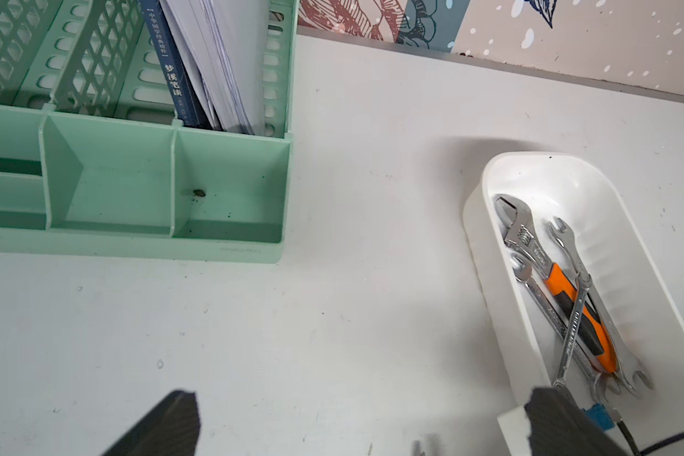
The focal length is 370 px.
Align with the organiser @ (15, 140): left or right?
left
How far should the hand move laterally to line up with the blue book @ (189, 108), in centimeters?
left: 12.7cm
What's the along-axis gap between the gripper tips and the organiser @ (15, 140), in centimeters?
19.7cm
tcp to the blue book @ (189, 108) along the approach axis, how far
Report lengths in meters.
0.204m
